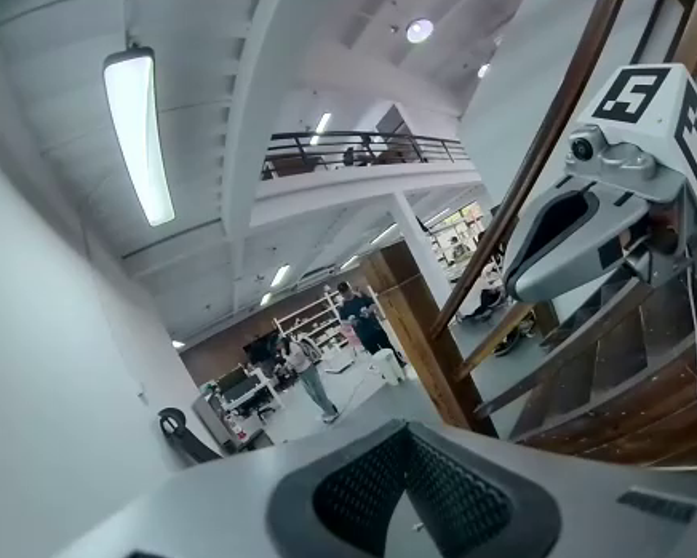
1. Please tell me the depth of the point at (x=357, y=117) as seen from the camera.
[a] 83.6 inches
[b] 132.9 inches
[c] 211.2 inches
c
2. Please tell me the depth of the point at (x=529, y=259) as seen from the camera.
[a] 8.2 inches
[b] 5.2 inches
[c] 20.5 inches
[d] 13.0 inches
b
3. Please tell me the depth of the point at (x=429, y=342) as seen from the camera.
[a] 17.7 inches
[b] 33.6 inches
b
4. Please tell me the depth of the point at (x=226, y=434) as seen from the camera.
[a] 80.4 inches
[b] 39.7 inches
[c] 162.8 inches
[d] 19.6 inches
a
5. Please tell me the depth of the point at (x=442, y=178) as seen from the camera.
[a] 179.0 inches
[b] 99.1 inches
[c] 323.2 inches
a
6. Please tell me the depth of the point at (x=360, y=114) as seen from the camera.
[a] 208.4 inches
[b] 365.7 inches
a
